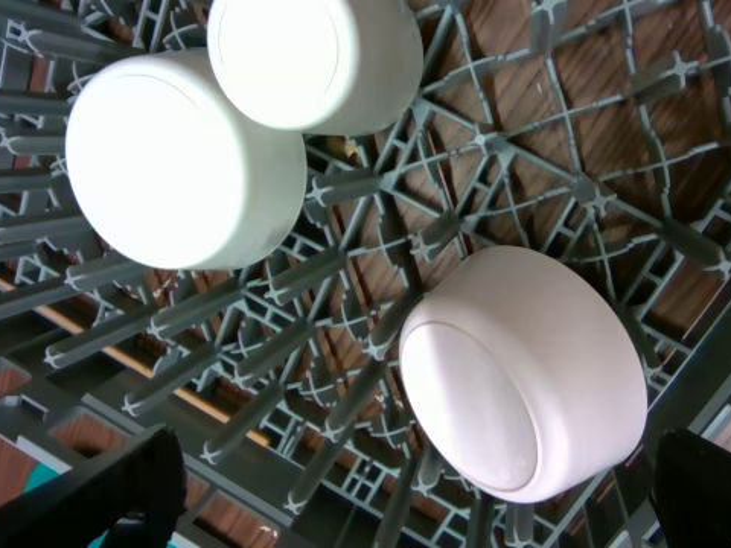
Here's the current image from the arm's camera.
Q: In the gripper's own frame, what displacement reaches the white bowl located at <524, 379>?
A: Right 1.5 inches, down 1.6 inches, forward 3.1 inches.
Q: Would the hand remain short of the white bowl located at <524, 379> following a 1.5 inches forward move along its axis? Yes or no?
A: Yes.
